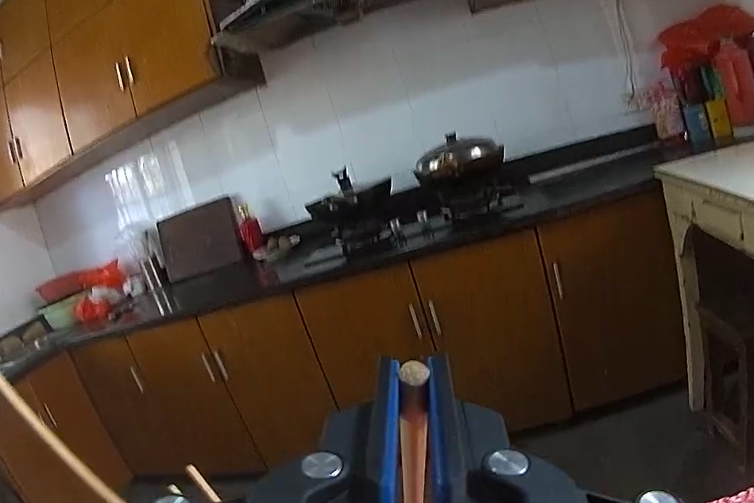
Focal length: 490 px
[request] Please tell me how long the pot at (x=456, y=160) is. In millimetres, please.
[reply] 285
